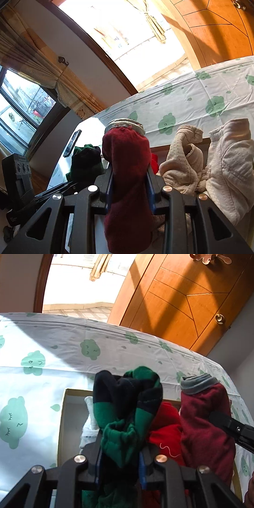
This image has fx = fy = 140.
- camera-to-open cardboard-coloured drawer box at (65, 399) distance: 16cm.
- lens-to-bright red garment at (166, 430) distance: 15cm.
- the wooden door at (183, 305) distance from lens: 77cm.
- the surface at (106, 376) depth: 10cm.
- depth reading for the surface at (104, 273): 178cm.
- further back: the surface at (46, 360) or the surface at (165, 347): The surface at (165, 347).
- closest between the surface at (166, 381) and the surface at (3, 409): The surface at (3, 409).
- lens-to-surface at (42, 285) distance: 60cm.
